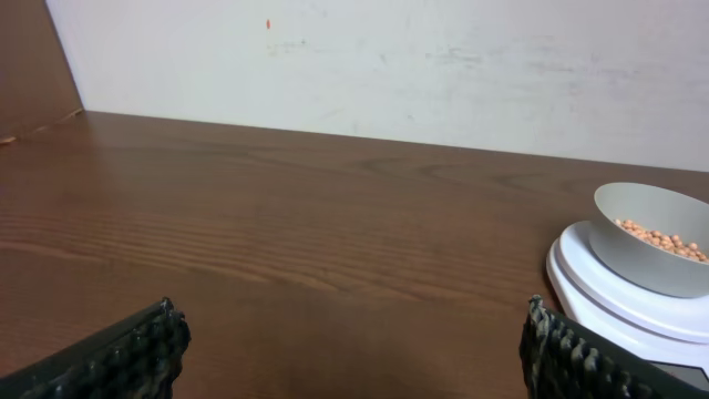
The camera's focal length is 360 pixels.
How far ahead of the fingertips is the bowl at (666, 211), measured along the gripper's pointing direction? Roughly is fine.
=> 23 centimeters in the pointing direction.
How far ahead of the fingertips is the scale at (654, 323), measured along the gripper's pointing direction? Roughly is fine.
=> 13 centimeters in the pointing direction.
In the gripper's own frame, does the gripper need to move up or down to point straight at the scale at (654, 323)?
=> Move down.
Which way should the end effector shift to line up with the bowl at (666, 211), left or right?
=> Right, as far as I can tell.
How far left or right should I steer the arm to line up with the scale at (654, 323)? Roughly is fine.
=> Close to 23 centimeters to the right.
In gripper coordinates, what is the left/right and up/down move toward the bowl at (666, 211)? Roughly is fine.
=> Shift 30 centimeters to the right and 9 centimeters down.
